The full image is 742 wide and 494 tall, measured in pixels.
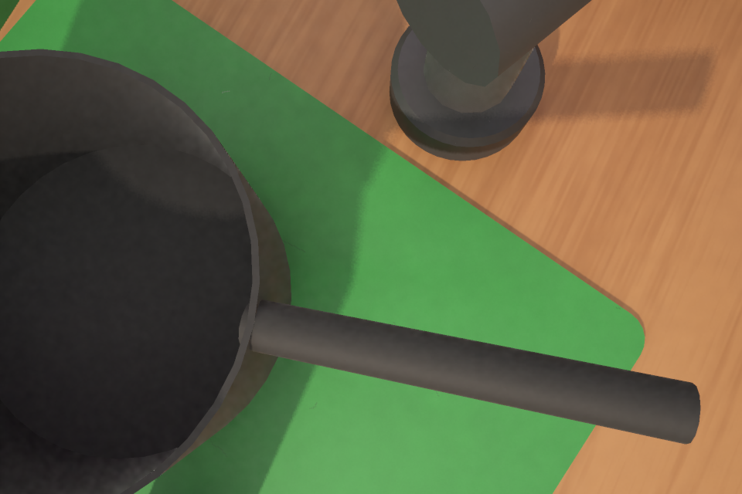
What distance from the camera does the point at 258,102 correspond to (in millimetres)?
367

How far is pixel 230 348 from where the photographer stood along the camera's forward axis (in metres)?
0.340

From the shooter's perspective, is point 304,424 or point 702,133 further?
point 702,133

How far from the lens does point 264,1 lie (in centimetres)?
38.0

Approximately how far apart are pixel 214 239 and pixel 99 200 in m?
0.076

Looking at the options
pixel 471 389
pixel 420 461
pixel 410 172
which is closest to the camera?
pixel 471 389

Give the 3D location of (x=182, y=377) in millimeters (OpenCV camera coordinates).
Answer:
(-111, 77, 338)

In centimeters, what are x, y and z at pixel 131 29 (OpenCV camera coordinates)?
(-15.6, -14.2, 37.5)

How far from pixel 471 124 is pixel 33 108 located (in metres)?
0.233

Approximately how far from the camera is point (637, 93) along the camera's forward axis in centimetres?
37.0

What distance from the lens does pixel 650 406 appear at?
200mm

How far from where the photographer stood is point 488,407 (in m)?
0.339

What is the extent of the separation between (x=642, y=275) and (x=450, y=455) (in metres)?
0.160

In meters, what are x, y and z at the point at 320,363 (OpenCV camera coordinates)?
(-0.020, 0.047, 0.230)

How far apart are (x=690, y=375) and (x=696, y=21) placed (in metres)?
0.229

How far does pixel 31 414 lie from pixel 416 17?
306 mm

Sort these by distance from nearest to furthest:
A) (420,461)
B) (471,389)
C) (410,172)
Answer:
(471,389)
(420,461)
(410,172)

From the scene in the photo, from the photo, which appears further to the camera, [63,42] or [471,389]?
[63,42]

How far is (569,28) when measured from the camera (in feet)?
1.238

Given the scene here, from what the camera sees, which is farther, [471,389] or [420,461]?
[420,461]

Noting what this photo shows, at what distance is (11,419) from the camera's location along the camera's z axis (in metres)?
0.330

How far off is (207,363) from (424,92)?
204 millimetres

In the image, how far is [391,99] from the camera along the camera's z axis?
0.356 meters
